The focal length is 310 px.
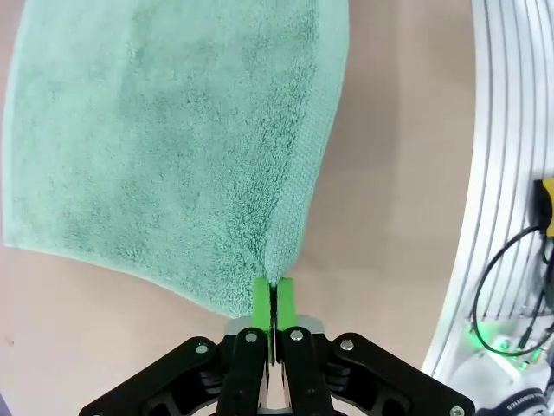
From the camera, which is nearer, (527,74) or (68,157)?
(68,157)

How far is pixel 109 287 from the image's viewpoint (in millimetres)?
255

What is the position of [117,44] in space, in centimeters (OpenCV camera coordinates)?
(-13.2, -14.1, 21.3)

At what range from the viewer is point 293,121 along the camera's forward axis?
202 millimetres

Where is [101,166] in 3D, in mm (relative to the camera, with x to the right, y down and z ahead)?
(-145, -39, 233)

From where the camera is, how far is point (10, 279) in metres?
0.264

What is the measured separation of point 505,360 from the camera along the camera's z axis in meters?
0.342

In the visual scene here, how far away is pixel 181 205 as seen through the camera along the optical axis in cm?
22.6

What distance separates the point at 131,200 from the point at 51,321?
7.35 inches

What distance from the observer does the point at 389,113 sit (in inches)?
8.50

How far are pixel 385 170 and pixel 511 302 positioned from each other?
0.368m

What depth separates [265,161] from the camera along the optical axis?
0.209 m

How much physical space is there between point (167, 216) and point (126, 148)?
0.213 ft

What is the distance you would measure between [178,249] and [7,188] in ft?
0.704

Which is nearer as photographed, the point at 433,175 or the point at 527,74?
the point at 433,175

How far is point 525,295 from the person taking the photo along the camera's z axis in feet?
1.241

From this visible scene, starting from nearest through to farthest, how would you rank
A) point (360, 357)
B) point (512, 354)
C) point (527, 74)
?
point (360, 357)
point (527, 74)
point (512, 354)

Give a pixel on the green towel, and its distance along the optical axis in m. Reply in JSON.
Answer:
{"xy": [165, 130], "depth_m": 0.220}
